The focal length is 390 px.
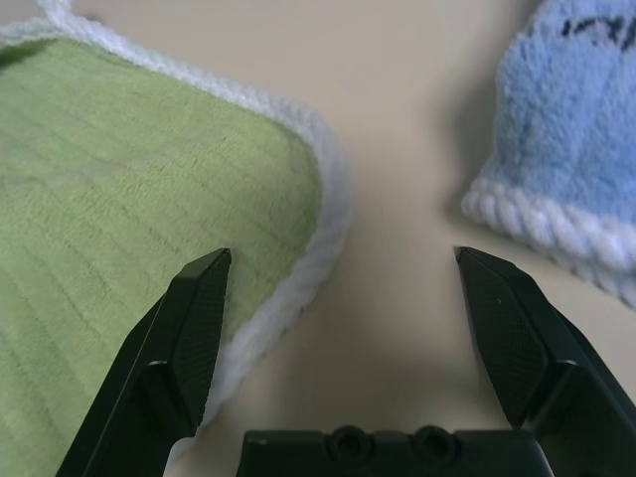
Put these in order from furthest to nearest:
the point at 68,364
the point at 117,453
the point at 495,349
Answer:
1. the point at 68,364
2. the point at 495,349
3. the point at 117,453

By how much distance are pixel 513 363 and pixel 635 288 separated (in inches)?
1.76

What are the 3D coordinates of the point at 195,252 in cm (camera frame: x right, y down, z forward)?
(-4.3, 0.5, 14.4)

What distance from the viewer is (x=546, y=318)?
0.084 meters

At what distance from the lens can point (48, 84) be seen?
8.07 inches

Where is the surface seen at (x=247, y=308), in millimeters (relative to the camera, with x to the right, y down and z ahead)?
(-22, 24, 131)

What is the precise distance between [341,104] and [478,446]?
0.434 ft

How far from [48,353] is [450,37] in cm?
19.6

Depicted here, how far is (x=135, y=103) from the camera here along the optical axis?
18.5cm

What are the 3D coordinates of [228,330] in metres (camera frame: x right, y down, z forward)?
(-0.028, 0.030, 0.129)

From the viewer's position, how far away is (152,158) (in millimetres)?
165

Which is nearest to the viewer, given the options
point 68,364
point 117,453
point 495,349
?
point 117,453

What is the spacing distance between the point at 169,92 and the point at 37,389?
13.3 centimetres

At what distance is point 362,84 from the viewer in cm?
16.0

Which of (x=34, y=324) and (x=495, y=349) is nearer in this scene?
(x=495, y=349)

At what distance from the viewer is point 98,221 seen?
0.517 ft

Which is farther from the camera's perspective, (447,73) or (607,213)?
(447,73)

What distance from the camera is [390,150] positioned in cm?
14.6

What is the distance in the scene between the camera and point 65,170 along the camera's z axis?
174mm

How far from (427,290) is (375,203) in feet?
0.119

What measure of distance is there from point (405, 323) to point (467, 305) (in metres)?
0.019

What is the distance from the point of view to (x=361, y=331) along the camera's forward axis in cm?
12.3

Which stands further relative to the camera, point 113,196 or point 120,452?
point 113,196
